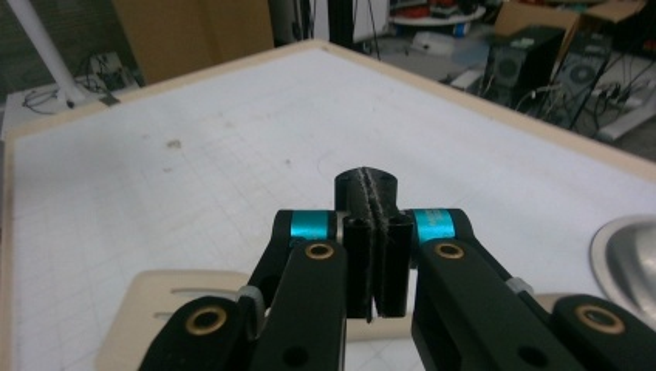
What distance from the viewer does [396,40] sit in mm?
2630

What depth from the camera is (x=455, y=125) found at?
414mm

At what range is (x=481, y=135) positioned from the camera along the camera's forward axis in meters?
0.395

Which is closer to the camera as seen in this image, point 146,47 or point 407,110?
point 407,110

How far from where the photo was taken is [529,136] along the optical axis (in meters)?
0.387

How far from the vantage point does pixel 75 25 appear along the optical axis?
6.319 ft

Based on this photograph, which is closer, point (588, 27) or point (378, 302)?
point (378, 302)

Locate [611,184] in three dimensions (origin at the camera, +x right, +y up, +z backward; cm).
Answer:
(27.0, 0.0, -31.7)

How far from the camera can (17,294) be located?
0.863 feet

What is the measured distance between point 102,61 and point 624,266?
2.506m

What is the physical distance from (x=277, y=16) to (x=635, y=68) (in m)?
2.154

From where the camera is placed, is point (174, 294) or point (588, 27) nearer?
point (174, 294)

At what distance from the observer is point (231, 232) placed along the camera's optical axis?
0.299 m

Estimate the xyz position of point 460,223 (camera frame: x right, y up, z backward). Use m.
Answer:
(0.030, -0.009, -0.075)

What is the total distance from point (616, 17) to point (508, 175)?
233.2cm

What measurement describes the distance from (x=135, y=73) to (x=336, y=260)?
2.353 meters

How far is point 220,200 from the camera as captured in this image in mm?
334
